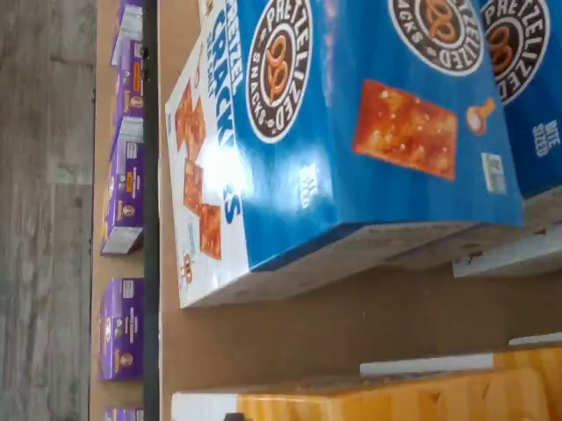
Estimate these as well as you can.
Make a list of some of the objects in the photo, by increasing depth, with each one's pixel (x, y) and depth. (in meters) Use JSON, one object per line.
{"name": "blue pretzel cracker box", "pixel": [312, 144], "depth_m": 0.169}
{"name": "yellow snack box", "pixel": [547, 361], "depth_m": 0.223}
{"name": "blue pretzel cracker box", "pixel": [524, 39], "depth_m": 0.239}
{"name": "purple box", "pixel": [122, 304], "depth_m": 0.758}
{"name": "purple box", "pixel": [122, 228], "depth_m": 0.801}
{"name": "purple box", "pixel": [128, 109], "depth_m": 0.840}
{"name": "purple box", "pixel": [129, 17], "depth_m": 0.925}

